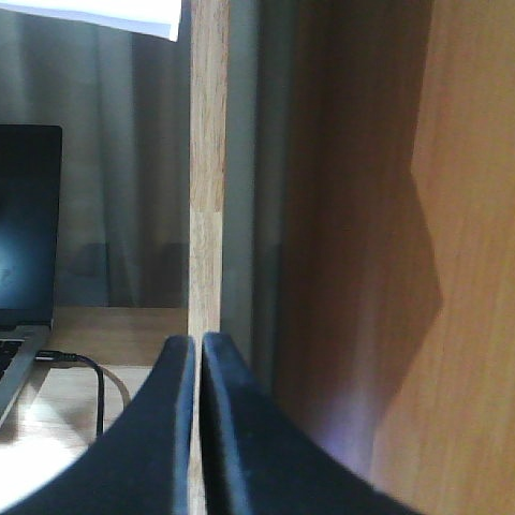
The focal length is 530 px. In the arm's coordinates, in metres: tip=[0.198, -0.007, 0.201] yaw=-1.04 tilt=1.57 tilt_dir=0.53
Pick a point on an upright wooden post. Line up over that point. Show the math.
Upright wooden post: at (207, 161)
Going straight down, the gripper lands: below the image
Gap right in the image ≈ 0.005 m
Gap up in the image ≈ 0.167 m
Image right, in the arm's axes = (cos(yaw), sin(yaw)) = (cos(-1.04), sin(-1.04)) = (0.506, -0.862)
Image up, in the arm's axes = (-sin(yaw), cos(yaw)) = (0.862, 0.506)
Move = gap right * image right + gap up * image up = 0.005 * (0.506, -0.862) + 0.167 * (0.862, 0.506) = (0.146, 0.080) m
Goal = tip + move = (0.198, -0.007) + (0.146, 0.080) = (0.344, 0.073) m
Length of the move = sqrt(0.146^2 + 0.080^2) = 0.166 m
Lined up before moving (within 0.02 m)? 0.166 >= 0.02, so no
